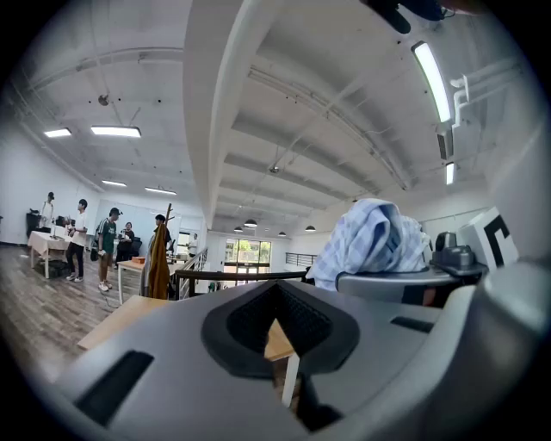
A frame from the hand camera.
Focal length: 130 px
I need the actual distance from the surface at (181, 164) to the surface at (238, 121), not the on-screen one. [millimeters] About 2776 millimeters apart.
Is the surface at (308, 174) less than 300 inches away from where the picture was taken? Yes
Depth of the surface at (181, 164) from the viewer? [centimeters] I'd say 357.6 centimeters.
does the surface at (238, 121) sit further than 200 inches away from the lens No
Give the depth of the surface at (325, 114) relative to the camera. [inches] Around 65.6 inches.
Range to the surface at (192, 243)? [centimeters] Its depth is about 490.2 centimeters.
